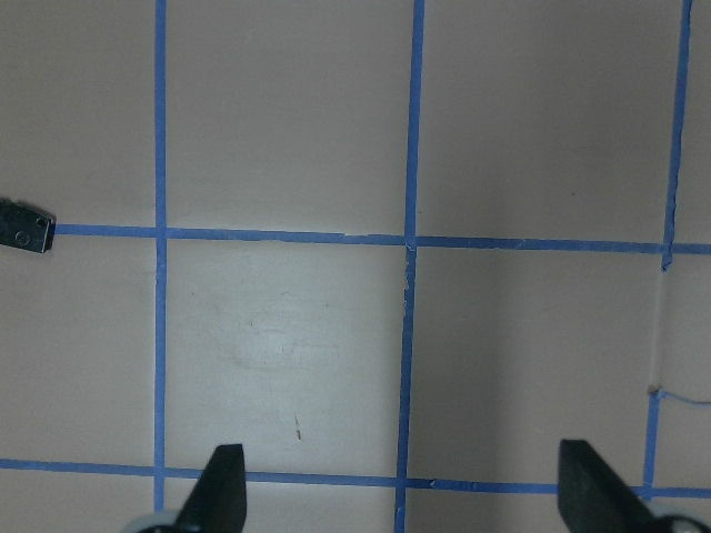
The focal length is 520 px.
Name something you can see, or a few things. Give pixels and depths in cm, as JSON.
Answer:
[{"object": "black plate", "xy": [24, 224], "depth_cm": 48.9}]

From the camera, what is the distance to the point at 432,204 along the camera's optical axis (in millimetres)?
489

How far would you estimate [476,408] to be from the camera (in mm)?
504

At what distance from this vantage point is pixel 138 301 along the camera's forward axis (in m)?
0.503

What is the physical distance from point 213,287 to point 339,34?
0.266 metres

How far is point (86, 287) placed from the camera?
1.650 feet

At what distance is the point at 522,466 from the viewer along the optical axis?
507 mm

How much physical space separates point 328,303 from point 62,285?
0.855 ft

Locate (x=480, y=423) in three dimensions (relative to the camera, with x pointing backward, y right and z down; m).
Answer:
(-0.505, 0.119, 0.152)

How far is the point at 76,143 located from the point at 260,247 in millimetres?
202

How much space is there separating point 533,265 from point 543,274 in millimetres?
13

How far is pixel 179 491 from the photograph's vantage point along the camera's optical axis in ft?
1.695

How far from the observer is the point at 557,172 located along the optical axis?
0.484 m

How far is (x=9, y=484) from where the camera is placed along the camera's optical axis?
0.520m

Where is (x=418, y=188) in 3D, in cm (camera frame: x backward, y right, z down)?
(-48.8, 5.7, -7.6)
